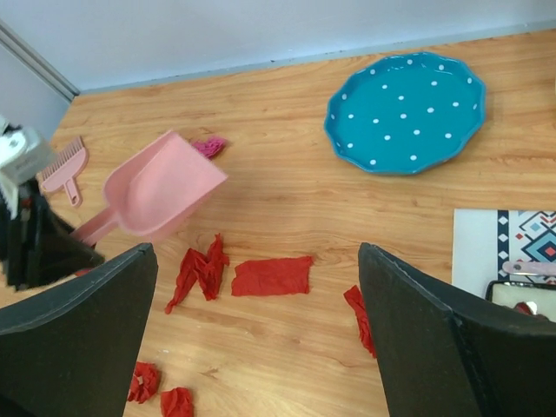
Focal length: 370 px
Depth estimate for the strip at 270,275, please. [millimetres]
467 millimetres.
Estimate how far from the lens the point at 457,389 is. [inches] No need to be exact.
3 inches.
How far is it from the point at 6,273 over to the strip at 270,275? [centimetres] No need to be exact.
28 centimetres.
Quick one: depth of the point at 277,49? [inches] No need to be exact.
26 inches.
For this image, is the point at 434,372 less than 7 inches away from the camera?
Yes.
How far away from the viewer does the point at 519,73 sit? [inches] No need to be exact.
19 inches.
